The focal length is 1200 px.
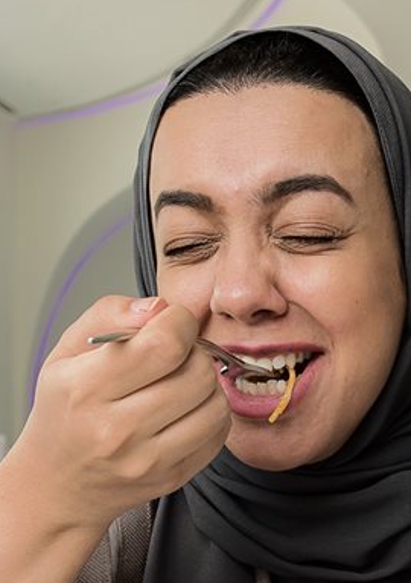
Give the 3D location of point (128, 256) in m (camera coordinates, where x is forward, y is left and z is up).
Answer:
(11.15, 0.71, 0.32)

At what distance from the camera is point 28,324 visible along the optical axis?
1014cm

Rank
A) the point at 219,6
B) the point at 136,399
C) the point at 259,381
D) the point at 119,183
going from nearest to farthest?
1. the point at 136,399
2. the point at 259,381
3. the point at 219,6
4. the point at 119,183

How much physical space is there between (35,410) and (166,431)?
9 cm

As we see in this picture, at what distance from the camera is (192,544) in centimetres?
120

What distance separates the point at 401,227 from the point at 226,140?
213mm

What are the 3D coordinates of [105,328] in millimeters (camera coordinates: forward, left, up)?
(859, 71, -26)

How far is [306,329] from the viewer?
3.65 feet

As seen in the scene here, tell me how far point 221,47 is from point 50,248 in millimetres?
8975

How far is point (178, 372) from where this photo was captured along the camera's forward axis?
848mm

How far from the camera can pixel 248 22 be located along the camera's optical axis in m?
8.34

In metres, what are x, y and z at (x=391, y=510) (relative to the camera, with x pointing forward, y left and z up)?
(1.15, -0.18, -0.21)

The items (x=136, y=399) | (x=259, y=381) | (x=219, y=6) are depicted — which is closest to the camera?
(x=136, y=399)

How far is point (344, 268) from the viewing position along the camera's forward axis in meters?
1.13

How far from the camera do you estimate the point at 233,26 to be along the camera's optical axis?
8.59 meters

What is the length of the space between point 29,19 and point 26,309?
9.41 feet

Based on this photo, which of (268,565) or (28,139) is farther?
(28,139)

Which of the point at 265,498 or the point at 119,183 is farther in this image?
the point at 119,183

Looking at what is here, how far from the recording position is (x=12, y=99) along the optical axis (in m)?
9.77

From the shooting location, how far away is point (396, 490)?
3.78ft

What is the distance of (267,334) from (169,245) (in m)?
0.13

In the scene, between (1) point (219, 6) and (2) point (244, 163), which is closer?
(2) point (244, 163)
